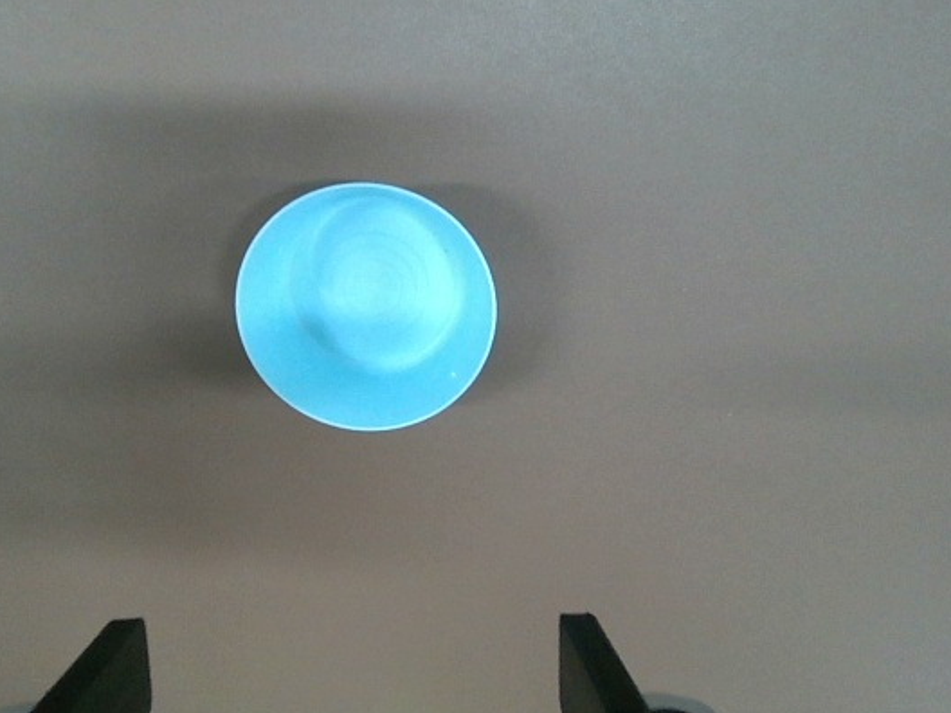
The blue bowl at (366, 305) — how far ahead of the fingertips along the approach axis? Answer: 21.1 cm.
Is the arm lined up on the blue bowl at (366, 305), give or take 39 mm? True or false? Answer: False.
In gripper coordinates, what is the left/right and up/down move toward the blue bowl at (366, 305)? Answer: Left by 0.5 cm, up by 7.3 cm.
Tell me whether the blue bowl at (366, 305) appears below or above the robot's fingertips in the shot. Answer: Above.
